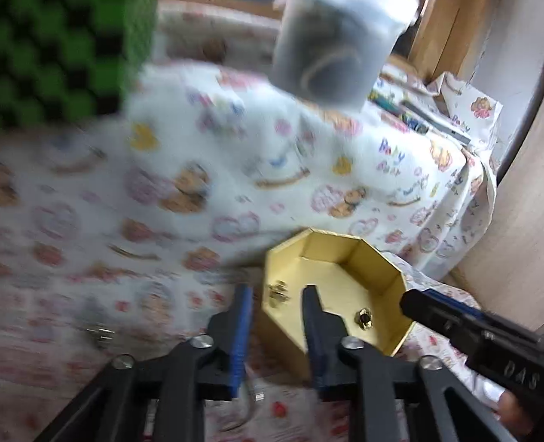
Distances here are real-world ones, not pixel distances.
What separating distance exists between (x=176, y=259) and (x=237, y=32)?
0.200 m

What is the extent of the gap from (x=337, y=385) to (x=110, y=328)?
0.165m

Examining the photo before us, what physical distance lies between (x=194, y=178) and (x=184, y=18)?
0.480 ft

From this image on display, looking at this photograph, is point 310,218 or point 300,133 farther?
point 310,218

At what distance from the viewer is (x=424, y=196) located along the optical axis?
23.3cm

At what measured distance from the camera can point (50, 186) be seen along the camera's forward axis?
117 mm

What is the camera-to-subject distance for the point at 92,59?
6.9 cm

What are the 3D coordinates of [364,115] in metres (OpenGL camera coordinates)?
(0.070, 0.080, -0.181)

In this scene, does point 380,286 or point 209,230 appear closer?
point 209,230

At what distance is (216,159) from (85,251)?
12.3 cm

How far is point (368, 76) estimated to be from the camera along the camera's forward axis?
156 millimetres

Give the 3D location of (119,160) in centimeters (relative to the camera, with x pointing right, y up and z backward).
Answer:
(-8.4, 3.3, -12.5)

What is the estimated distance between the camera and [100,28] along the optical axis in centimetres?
6.1

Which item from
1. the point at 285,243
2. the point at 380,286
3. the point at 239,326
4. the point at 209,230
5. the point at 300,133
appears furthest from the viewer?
the point at 380,286

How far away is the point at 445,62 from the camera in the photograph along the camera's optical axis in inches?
11.28

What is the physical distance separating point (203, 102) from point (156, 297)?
14.6 cm

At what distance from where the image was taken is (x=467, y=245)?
0.320m

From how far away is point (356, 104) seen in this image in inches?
6.80

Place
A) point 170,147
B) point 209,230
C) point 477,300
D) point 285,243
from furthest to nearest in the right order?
point 477,300 → point 285,243 → point 209,230 → point 170,147

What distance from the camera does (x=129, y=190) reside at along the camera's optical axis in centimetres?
14.1

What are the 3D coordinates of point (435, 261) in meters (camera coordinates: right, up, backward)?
(0.271, -0.066, -0.375)

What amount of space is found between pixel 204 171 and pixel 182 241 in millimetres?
62
